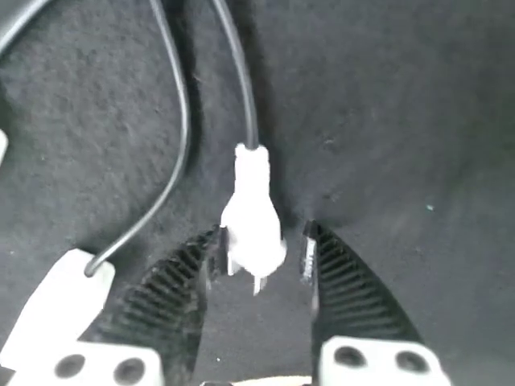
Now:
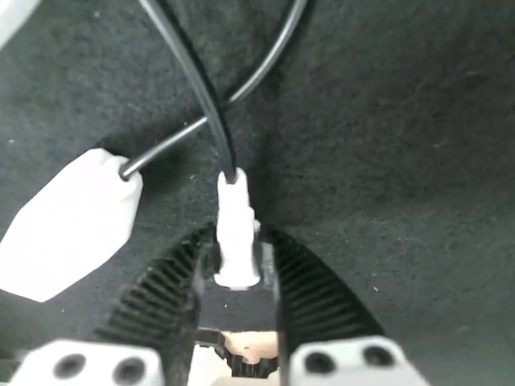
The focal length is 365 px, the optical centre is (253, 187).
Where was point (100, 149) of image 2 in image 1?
[76, 249]
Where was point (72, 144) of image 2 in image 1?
[54, 248]
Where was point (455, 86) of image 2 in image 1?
[327, 153]
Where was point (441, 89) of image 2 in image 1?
[317, 158]
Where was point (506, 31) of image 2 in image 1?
[348, 107]
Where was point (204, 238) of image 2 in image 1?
on the gripper
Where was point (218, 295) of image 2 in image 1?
[209, 349]
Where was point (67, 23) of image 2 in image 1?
[26, 168]
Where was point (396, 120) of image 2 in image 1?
[293, 186]
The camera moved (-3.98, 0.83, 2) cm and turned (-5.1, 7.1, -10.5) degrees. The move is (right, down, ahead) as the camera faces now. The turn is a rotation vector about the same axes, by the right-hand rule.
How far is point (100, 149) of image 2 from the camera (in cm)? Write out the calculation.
Same point in image 1: (76, 249)
Lens distortion: small
Without the rotation = (76, 249) rotated by (5.1, -7.1, 10.5) degrees = (12, 180)
Parallax in x = 12 - 100 = -88 px
Pixels from centre = 12 - 253 = -241 px
Depth = (focal length · move right - pixels from centre · move ahead) / parallax = (365 · (-3.98) - (-241) · 2) / (-88) = (-1452.7 - (-482)) / (-88) = -970.7 / (-88) = 11.0 cm
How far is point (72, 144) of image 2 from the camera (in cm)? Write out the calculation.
Same point in image 1: (54, 248)
Lens distortion: small
Without the rotation = (54, 248) rotated by (5.1, -7.1, 10.5) degrees = (-13, 175)
Parallax in x = -13 - 72 = -85 px
Pixels from centre = -13 - 253 = -266 px
Depth = (focal length · move right - pixels from centre · move ahead) / parallax = (365 · (-3.98) - (-266) · 2) / (-85) = (-1452.7 - (-532)) / (-85) = -920.7 / (-85) = 10.8 cm
